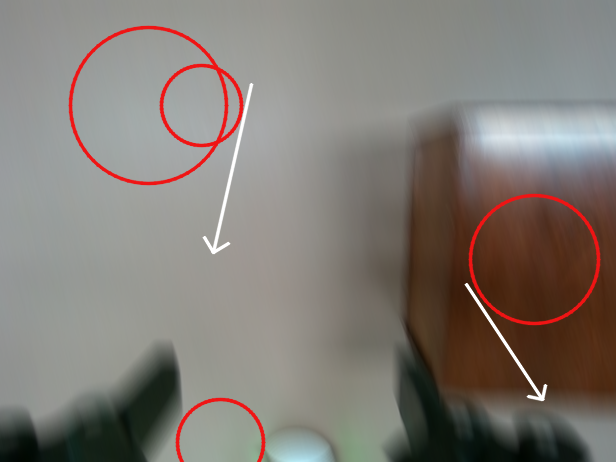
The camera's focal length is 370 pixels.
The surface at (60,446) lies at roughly 10 centimeters from the camera.
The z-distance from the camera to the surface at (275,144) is 61 centimeters.
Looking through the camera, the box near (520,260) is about 42 centimeters away.
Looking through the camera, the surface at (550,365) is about 45 centimeters away.
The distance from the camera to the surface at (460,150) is 40 centimeters.
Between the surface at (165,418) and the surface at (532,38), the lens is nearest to the surface at (165,418).
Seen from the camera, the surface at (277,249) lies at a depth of 65 centimeters.
